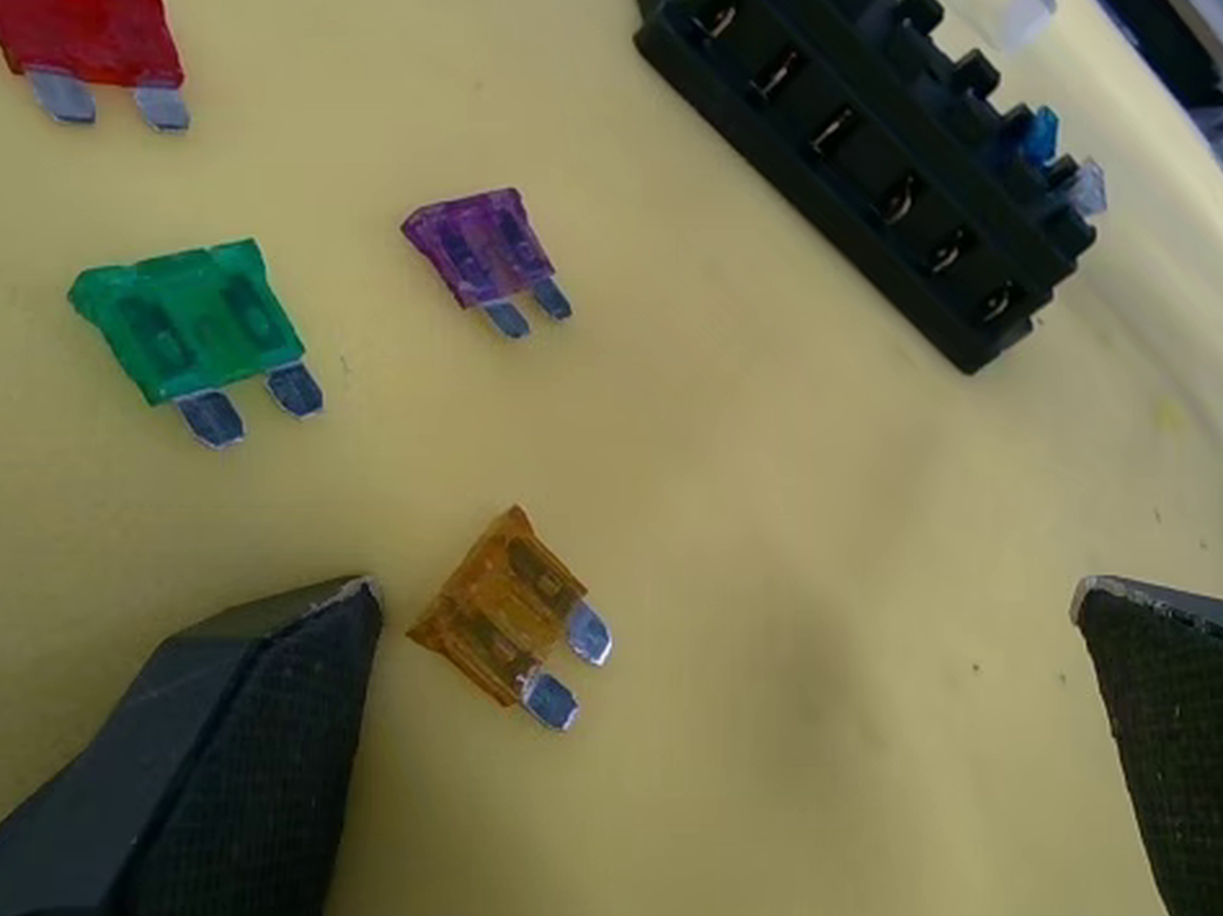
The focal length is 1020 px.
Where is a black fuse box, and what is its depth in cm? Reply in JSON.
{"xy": [863, 132], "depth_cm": 19.4}
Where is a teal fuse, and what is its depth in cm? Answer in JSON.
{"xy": [1043, 132], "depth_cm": 20.3}
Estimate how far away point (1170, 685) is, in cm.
8.5
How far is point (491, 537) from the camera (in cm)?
10.9
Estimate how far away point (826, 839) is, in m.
0.12
